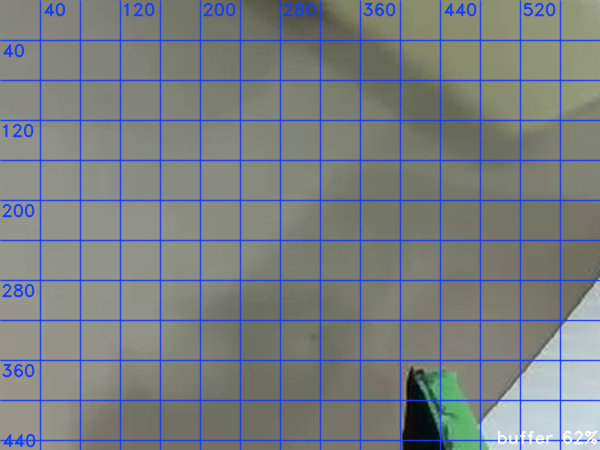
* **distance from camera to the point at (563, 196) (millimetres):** 405
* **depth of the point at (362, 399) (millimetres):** 396
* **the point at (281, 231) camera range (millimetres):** 395
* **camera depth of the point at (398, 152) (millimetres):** 399
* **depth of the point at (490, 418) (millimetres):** 402
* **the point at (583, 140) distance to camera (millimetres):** 406
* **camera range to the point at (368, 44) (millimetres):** 399
